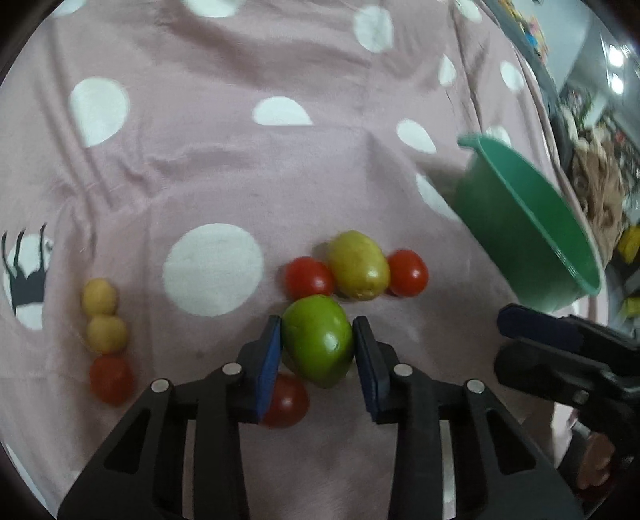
Quick one: depth of the point at x=203, y=113? I need it in cm. Round it. -> In camera coordinates, the point at x=203, y=113 has a depth of 18 centimeters.
How far into the scene is the point at x=455, y=155, counting from the camera? I need it in cm. Round it. -> In camera coordinates, the point at x=455, y=155 has a depth of 32 centimeters.
What's the depth to the point at x=510, y=320? I need it in cm. Round it. -> From where the picture was taken, the point at x=510, y=320 is about 10 centimeters away.
I want to know how far the point at x=326, y=410 is from the point at x=455, y=155. I need it in cm. Round it. -> From the point at x=326, y=410 to the point at x=455, y=155 it is 39 centimeters.
